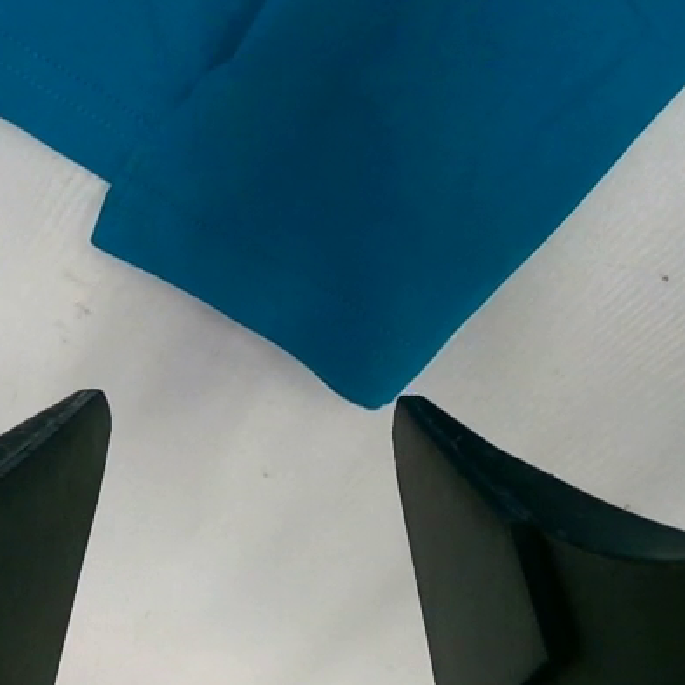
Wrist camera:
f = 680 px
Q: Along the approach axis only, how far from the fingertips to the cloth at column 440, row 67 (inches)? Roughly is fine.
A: 3in
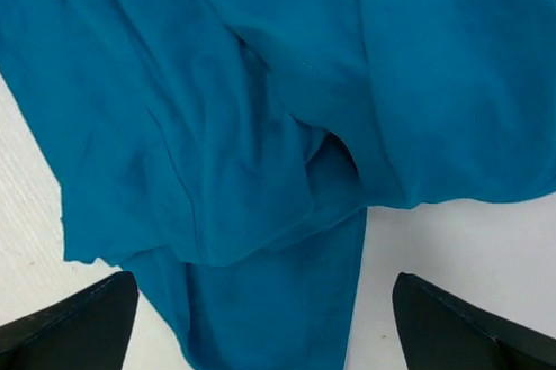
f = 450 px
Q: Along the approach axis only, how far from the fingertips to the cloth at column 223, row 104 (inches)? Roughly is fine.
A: 3in
